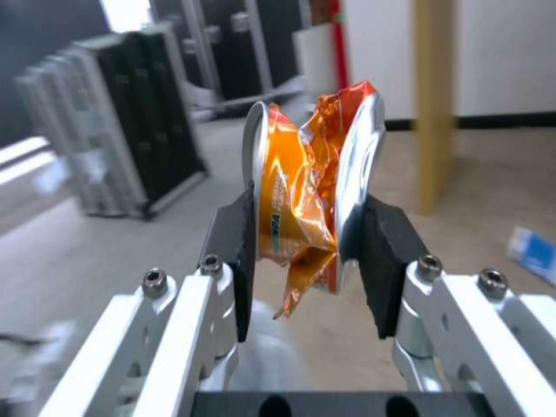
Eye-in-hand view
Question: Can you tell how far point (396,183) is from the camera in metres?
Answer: 1.13m

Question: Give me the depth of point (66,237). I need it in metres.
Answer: 1.83m

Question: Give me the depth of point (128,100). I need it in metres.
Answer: 1.44m

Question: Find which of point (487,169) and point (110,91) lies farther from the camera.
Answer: point (110,91)

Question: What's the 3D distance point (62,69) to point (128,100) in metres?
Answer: 0.32m

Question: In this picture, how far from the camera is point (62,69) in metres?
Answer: 1.36m

